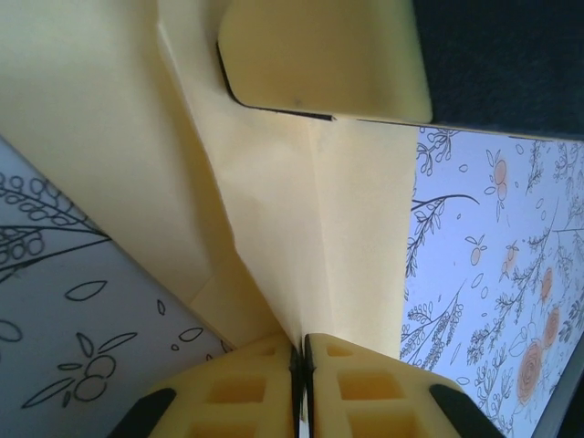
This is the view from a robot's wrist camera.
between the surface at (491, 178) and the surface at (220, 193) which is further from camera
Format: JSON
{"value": "surface at (491, 178)"}
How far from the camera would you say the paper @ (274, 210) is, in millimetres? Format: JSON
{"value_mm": 85}
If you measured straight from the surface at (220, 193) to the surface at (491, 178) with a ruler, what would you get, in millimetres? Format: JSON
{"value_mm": 136}
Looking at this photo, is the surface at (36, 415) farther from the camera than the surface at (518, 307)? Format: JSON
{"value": false}
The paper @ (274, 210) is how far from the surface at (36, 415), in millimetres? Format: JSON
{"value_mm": 59}
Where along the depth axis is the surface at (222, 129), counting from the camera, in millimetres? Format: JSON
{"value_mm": 74}
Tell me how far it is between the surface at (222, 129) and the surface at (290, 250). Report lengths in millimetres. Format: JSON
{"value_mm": 34}
